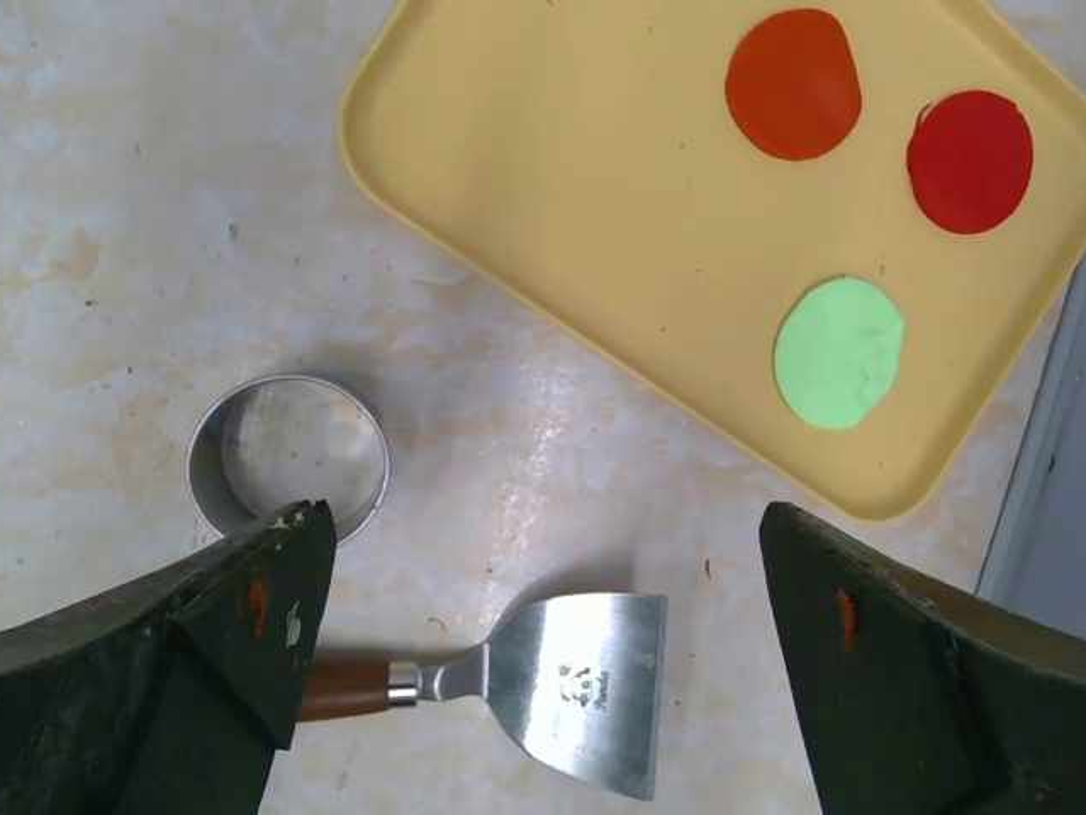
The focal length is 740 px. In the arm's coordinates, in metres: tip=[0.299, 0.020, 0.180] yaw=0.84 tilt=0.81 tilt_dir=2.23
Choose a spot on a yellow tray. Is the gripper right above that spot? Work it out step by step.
Yellow tray: at (604, 223)
Spot straight below the gripper: (473, 431)
Error right in the picture ~ 0.056 m
Error up in the picture ~ 0.089 m
Picture right, in the arm's axes = (cos(yaw), sin(yaw)) = (cos(0.84), sin(0.84)) = (0.667, 0.745)
Picture up, in the arm's axes = (-sin(yaw), cos(yaw)) = (-0.745, 0.667)
Move = error right * picture right + error up * picture up = 0.056 * (0.667, 0.745) + 0.089 * (-0.745, 0.667) = (-0.029, 0.101) m
Target = tip + move = (0.299, 0.020) + (-0.029, 0.101) = (0.270, 0.121) m
Length of the move = sqrt((-0.029)**2 + 0.101**2) = 0.105 m
Lined up (within 0.02 m)? 0.105 >= 0.02, so no
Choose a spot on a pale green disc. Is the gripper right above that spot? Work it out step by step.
Pale green disc: at (840, 352)
Spot straight below the gripper: (473, 431)
Error right in the picture ~ 0.169 m
Error up in the picture ~ 0.036 m
Picture right, in the arm's axes = (cos(yaw), sin(yaw)) = (cos(0.84), sin(0.84)) = (0.667, 0.745)
Picture up, in the arm's axes = (-sin(yaw), cos(yaw)) = (-0.745, 0.667)
Move = error right * picture right + error up * picture up = 0.169 * (0.667, 0.745) + 0.036 * (-0.745, 0.667) = (0.086, 0.150) m
Target = tip + move = (0.299, 0.020) + (0.086, 0.150) = (0.385, 0.170) m
Length of the move = sqrt(0.086**2 + 0.150**2) = 0.173 m
Lined up (within 0.02 m)? 0.173 >= 0.02, so no
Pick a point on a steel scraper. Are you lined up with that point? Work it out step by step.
Steel scraper: at (589, 664)
Spot straight below the gripper: (473, 431)
Error right in the picture ~ 0.048 m
Error up in the picture ~ -0.099 m
Picture right, in the arm's axes = (cos(yaw), sin(yaw)) = (cos(0.84), sin(0.84)) = (0.667, 0.745)
Picture up, in the arm's axes = (-sin(yaw), cos(yaw)) = (-0.745, 0.667)
Move = error right * picture right + error up * picture up = 0.048 * (0.667, 0.745) + (-0.099) * (-0.745, 0.667) = (0.106, -0.030) m
Target = tip + move = (0.299, 0.020) + (0.106, -0.030) = (0.405, -0.010) m
Length of the move = sqrt(0.106**2 + (-0.030)**2) = 0.110 m
Lined up (within 0.02 m)? 0.110 >= 0.02, so no
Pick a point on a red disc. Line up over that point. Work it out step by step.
Red disc: at (971, 162)
Spot straight below the gripper: (473, 431)
Error right in the picture ~ 0.229 m
Error up in the picture ~ 0.125 m
Picture right, in the arm's axes = (cos(yaw), sin(yaw)) = (cos(0.84), sin(0.84)) = (0.667, 0.745)
Picture up, in the arm's axes = (-sin(yaw), cos(yaw)) = (-0.745, 0.667)
Move = error right * picture right + error up * picture up = 0.229 * (0.667, 0.745) + 0.125 * (-0.745, 0.667) = (0.060, 0.254) m
Target = tip + move = (0.299, 0.020) + (0.060, 0.254) = (0.359, 0.274) m
Length of the move = sqrt(0.060**2 + 0.254**2) = 0.261 m
Lined up before moving (within 0.02 m)? 0.261 >= 0.02, so no
